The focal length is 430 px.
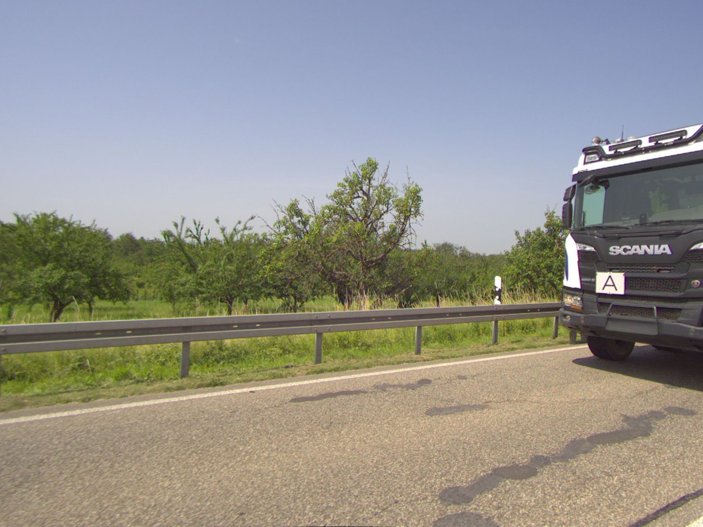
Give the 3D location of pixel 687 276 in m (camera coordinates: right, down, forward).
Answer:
(4.83, 0.18, 6.32)

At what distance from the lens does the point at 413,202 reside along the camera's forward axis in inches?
508

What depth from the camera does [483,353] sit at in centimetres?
734

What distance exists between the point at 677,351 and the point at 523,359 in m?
3.25

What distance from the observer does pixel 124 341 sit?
5.21 metres

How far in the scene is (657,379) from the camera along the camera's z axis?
19.3 ft

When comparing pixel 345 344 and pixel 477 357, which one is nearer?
pixel 477 357

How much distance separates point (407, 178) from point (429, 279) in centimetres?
1975

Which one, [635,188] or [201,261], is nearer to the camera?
[635,188]

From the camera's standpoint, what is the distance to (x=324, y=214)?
12.4m

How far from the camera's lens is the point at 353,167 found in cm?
1293

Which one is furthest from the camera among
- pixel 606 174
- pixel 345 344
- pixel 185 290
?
pixel 185 290

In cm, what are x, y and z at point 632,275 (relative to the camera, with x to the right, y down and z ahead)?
(443, 17, 692)

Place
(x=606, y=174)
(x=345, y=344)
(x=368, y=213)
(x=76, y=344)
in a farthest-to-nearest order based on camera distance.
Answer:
(x=368, y=213)
(x=345, y=344)
(x=606, y=174)
(x=76, y=344)

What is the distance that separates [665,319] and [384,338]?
489 cm

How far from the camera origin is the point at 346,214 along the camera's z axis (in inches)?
517

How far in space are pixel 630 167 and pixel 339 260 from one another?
792 cm

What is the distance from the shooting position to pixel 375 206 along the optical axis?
38.7 ft

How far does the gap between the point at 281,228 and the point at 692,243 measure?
9.67m

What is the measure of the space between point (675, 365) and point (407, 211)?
7618mm

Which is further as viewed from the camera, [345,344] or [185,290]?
[185,290]

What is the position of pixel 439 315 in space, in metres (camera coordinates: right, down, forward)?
(1.60, 0.91, 7.94)

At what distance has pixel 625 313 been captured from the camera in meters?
6.89
